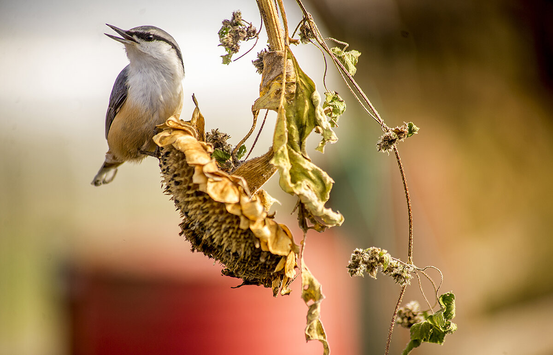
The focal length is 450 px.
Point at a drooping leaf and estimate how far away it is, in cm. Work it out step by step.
Location: (293, 143)
Endpoints: (288, 51), (320, 229)
Apparent size = sqrt((320 - 288)**2 + (229 - 51)**2) = 181 px
Actual size ~ 12.3 cm
Distance = focal length * actual size / apparent size = 450 * 12.3 / 181 = 30.6 cm
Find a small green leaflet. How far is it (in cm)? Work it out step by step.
Location: (333, 107)
Endpoints: (332, 91), (335, 127)
Apparent size = sqrt((335 - 332)**2 + (127 - 91)**2) = 36 px
Actual size ~ 3.0 cm
Distance = focal length * actual size / apparent size = 450 * 3.0 / 36 = 37.5 cm
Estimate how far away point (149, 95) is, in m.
0.518
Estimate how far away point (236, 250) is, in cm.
33.1
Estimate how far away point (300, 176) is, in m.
0.301
